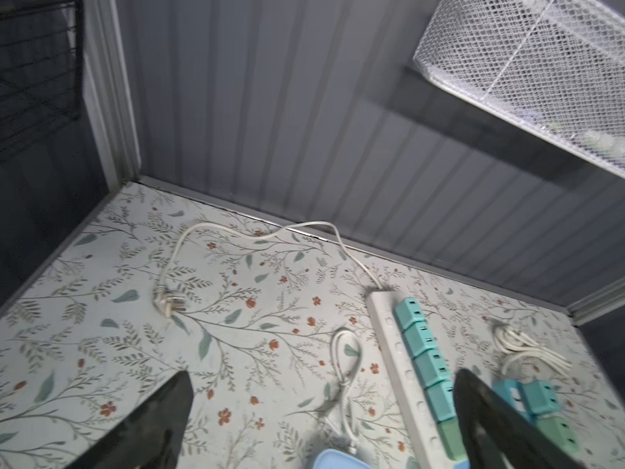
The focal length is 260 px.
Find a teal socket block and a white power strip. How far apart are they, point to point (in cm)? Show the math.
Teal socket block: pixel (432, 370), depth: about 39.3 cm
White power strip: pixel (429, 451), depth: about 36.0 cm
Gap across the image: about 9.0 cm
Depth gap = 39.3 - 36.0 = 3.3 cm
Total distance = sqrt(gap across the image^2 + depth gap^2) = sqrt(9.0^2 + 3.3^2) = 9.6 cm
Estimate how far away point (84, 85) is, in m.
0.397
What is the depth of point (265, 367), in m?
0.383
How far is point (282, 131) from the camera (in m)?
0.478
